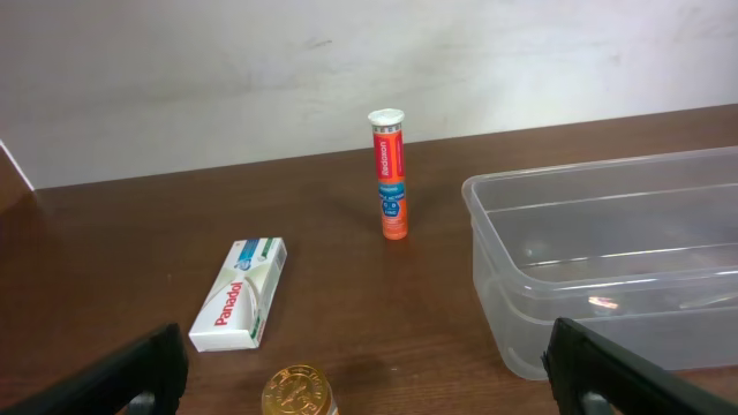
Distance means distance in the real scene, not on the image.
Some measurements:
The straight-line distance between the point at (258, 200) and the point at (687, 196) is 470 millimeters.
The distance of the point at (272, 80) from the point at (588, 164) is about 441 millimeters.
Of the point at (678, 382) and the point at (272, 80), the one farther from the camera is the point at (272, 80).
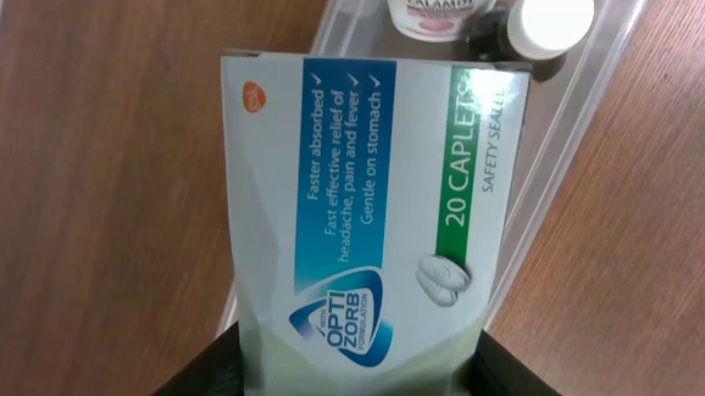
The straight-line distance between the point at (619, 275) and the point at (139, 129) is 387 millimeters.
The distance of the point at (489, 38) from the point at (33, 280) is about 439 millimeters.
Of the point at (135, 369) and the point at (619, 275), the one farther from the camera is the point at (135, 369).
